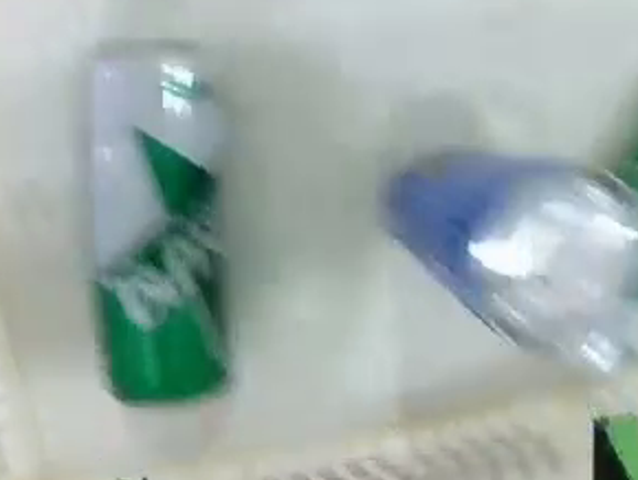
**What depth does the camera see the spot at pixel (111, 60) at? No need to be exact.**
Approx. 28 cm.

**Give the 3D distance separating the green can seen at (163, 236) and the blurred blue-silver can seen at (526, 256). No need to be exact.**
Approx. 13 cm.

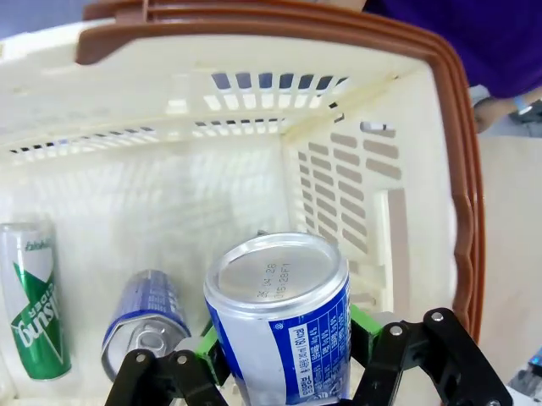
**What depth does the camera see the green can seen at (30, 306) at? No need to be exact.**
Approx. 18 cm.

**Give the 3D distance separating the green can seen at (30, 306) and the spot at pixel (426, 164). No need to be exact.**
Approx. 29 cm.

